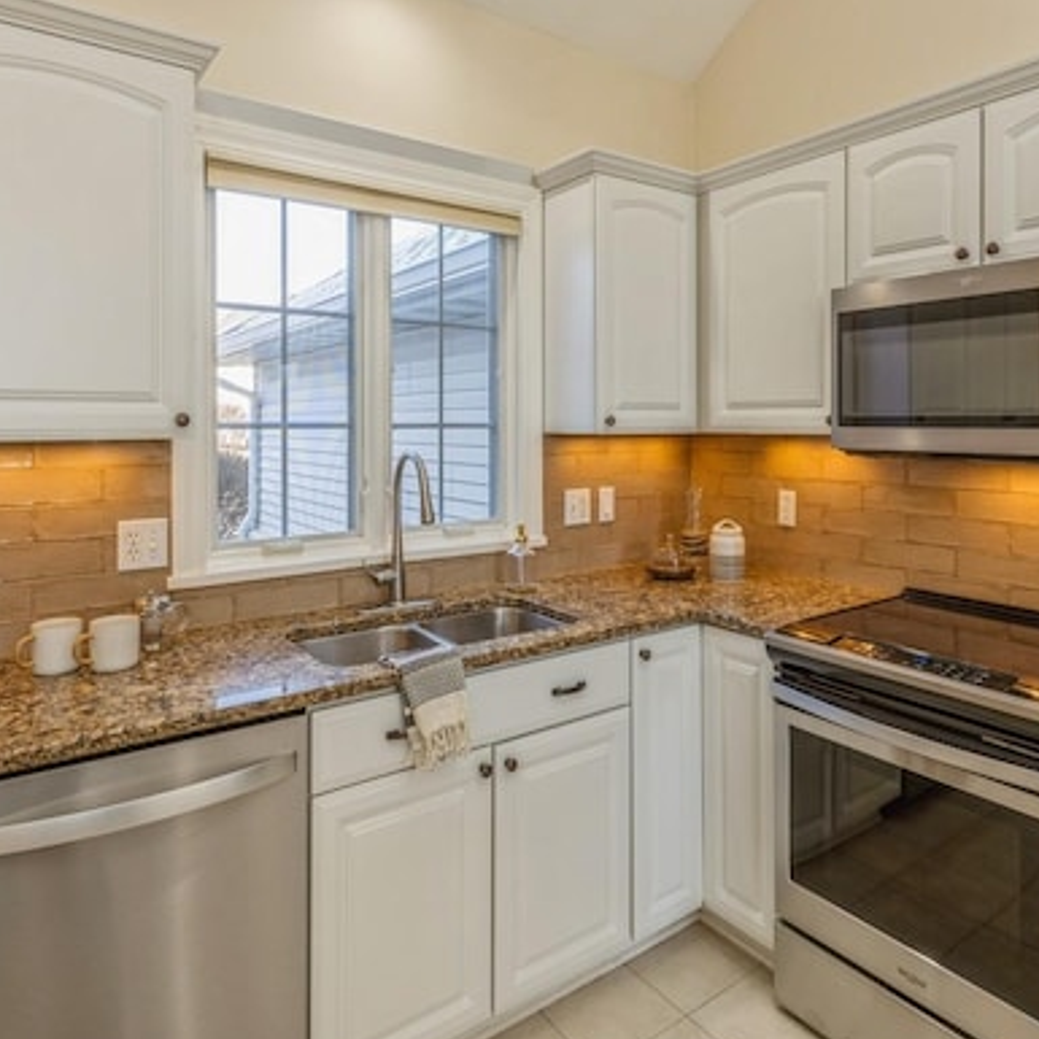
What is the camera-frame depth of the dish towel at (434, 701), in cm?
170.6
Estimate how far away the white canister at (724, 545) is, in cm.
267.8
